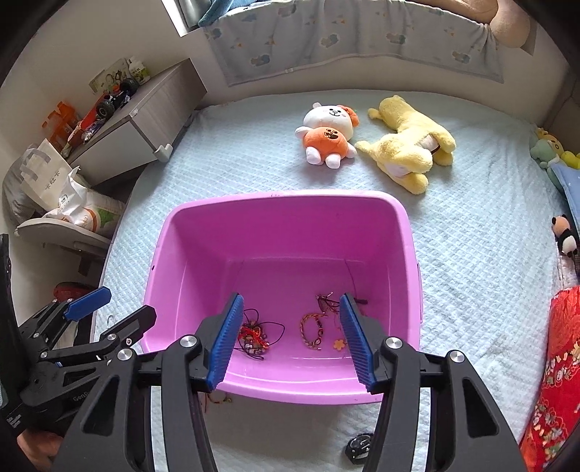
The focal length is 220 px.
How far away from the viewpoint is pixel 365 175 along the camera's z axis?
0.503m

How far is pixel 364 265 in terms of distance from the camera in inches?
16.48

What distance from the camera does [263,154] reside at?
1.958ft

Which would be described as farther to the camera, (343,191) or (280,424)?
(280,424)

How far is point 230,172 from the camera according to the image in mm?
592

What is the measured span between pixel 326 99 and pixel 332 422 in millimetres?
933

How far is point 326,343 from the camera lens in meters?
0.381

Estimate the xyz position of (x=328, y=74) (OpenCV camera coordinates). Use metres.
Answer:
(0.143, -0.658, 0.649)

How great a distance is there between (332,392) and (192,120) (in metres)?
1.009

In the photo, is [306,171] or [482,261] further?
[306,171]

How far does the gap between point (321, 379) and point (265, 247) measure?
0.895ft

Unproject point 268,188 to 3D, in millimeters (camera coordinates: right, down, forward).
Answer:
(-56, -147, 540)

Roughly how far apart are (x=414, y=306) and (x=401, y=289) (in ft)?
0.114

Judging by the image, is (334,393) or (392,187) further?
(392,187)

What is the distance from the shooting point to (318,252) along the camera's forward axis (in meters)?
0.429

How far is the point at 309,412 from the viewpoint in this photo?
33.0 cm

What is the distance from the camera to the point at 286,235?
380mm
